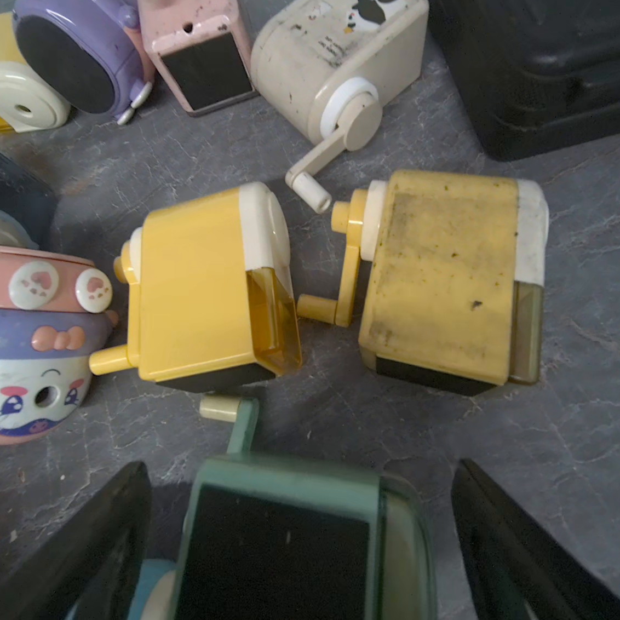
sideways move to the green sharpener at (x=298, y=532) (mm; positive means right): -2
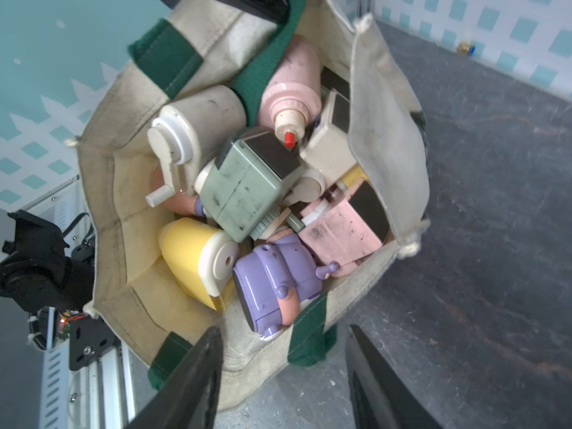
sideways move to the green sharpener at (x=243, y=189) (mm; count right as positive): -34
